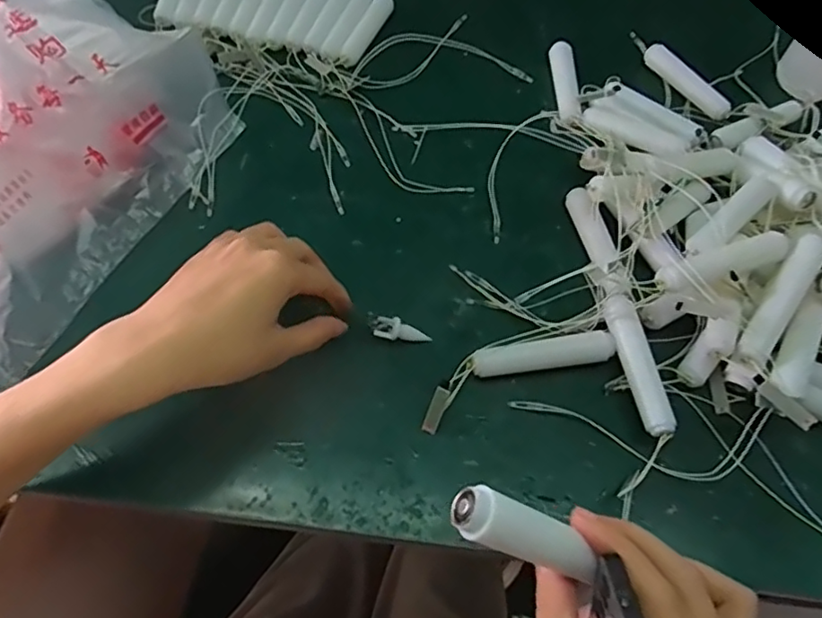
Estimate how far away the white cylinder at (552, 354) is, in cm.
37.2
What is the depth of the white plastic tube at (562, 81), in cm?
50.4
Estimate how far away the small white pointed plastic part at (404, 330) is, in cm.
37.9
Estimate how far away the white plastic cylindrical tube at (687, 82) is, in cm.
51.4
